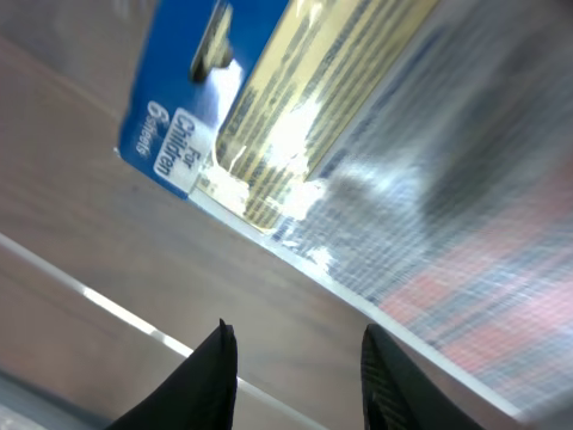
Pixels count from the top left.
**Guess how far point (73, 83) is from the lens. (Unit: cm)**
15.2 centimetres.

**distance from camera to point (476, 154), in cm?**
12.3 centimetres.

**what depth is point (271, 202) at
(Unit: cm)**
15.6 centimetres.

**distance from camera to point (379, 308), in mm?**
170 millimetres.

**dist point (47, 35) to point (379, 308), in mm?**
170 millimetres.

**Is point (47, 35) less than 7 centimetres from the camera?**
No.

